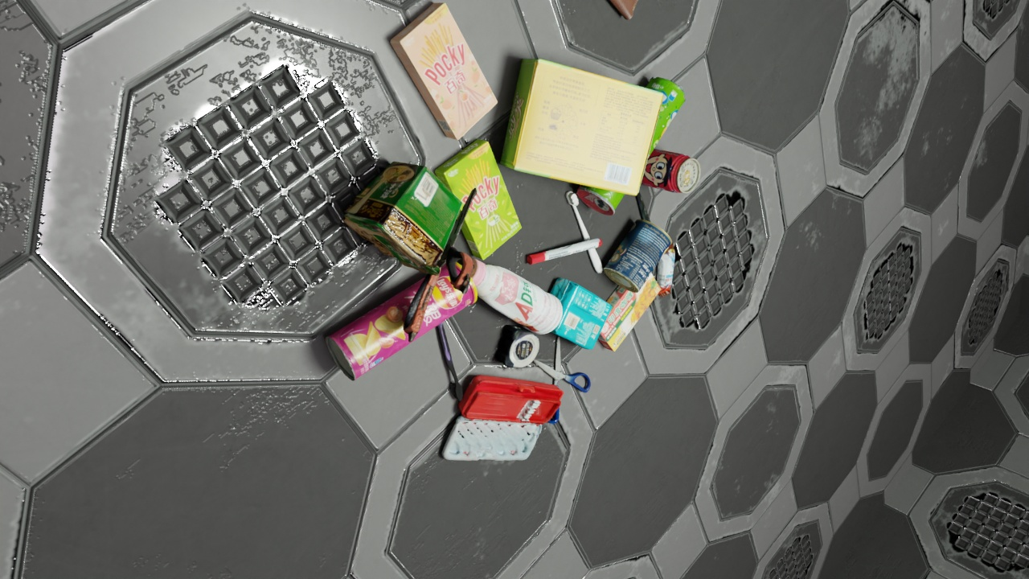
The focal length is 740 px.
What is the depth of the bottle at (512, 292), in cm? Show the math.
Edges: (474, 274), (560, 323)
Physical size ≈ 15.3 cm
Size in pixels = √((560 − 474)² + (323 − 274)²) = 99 px
Depth = focal length × physical size / size in pixels = 740 × 15.3 / 99 = 114.4 cm
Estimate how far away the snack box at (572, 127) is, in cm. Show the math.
Edges: (512, 104), (651, 141)
Physical size ≈ 21.2 cm
Size in pixels = √((651 − 512)² + (141 − 104)²) = 144 px
Depth = focal length × physical size / size in pixels = 740 × 21.2 / 144 = 108.9 cm
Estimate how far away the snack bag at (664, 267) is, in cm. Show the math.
Edges: (669, 246), (662, 296)
Physical size ≈ 9.7 cm
Size in pixels = √((669 − 662)² + (296 − 246)²) = 50 px
Depth = focal length × physical size / size in pixels = 740 × 9.7 / 50 = 143.6 cm
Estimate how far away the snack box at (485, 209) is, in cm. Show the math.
Edges: (459, 151), (500, 246)
Physical size ≈ 15.1 cm
Size in pixels = √((500 − 459)² + (246 − 151)²) = 103 px
Depth = focal length × physical size / size in pixels = 740 × 15.1 / 103 = 108.5 cm
